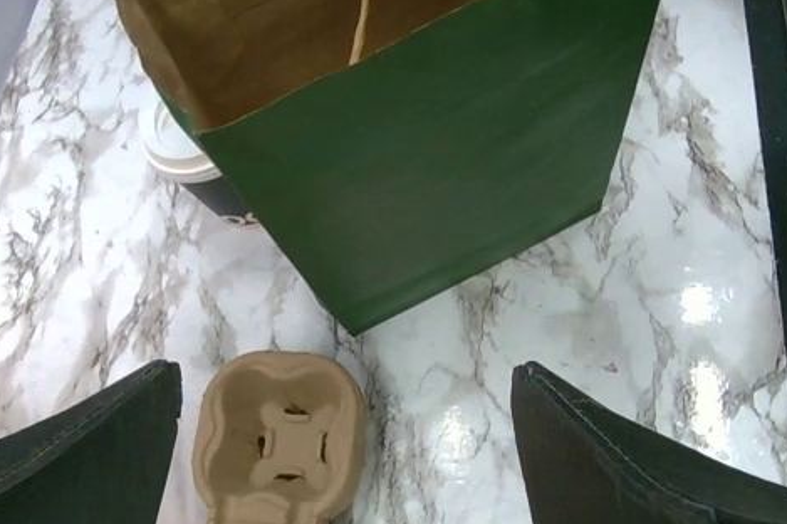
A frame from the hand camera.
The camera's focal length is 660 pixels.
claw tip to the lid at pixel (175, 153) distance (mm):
343
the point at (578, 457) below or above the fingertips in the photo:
below
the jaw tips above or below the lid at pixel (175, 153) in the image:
below
